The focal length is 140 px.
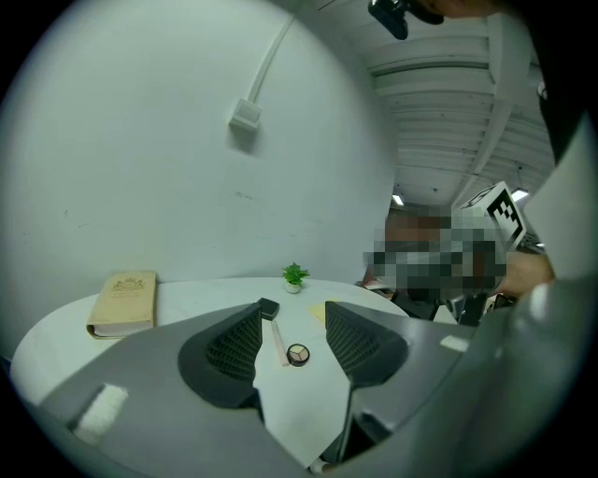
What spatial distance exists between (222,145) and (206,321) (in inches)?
19.22

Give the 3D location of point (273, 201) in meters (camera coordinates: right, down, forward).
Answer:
(-0.090, -0.146, 0.552)

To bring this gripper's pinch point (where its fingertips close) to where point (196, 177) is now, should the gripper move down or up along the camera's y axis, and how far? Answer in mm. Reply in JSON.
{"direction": "up", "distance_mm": 232}

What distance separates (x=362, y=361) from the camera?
69 mm

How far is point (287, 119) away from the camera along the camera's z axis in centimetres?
47.5

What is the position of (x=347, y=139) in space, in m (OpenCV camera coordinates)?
(0.324, -0.616, 0.751)

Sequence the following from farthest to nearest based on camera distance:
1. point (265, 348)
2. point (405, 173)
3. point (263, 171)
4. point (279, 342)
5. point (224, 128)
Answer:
1. point (405, 173)
2. point (263, 171)
3. point (224, 128)
4. point (279, 342)
5. point (265, 348)

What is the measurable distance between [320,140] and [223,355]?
80.7 centimetres

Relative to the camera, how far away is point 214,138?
346 millimetres

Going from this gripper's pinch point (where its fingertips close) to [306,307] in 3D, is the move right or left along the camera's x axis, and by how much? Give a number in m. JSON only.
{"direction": "right", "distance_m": 0.030}

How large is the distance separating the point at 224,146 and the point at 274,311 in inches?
20.78

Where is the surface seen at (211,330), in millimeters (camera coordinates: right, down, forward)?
(-47, 52, 63)

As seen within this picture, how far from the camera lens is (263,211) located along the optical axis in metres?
0.537

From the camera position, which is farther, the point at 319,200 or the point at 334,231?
the point at 334,231

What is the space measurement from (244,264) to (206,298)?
0.203m

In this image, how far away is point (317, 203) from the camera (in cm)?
72.2

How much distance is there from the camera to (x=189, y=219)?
372mm

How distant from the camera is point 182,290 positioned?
356 mm

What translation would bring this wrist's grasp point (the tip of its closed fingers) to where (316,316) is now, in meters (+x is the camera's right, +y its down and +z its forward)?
(0.057, 0.196, 0.296)

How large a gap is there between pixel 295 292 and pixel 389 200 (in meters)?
1.790

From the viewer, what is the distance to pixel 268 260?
61.5 centimetres

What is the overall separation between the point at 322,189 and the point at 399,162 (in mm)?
2895

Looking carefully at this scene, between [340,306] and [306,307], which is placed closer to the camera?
[340,306]

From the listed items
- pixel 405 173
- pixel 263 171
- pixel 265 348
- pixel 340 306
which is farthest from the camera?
pixel 405 173

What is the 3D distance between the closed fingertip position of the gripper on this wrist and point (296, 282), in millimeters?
387

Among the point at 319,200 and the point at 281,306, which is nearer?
the point at 281,306

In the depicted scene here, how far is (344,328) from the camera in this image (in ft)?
0.294
